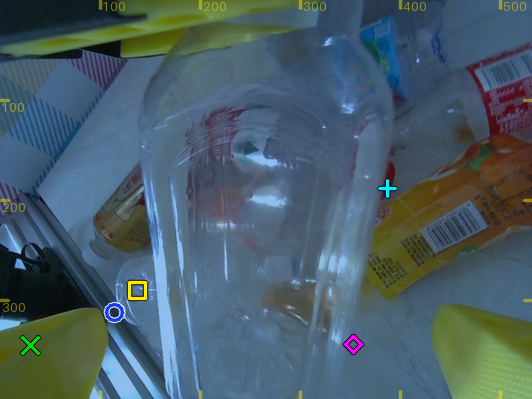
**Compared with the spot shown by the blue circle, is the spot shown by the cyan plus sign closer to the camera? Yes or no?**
Yes.

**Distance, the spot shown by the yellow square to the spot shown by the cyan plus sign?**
23.3 cm.

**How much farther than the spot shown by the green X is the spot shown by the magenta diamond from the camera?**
18.1 cm.

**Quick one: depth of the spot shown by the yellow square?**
29.3 cm.

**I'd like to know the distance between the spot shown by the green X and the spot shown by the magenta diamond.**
23.1 cm.

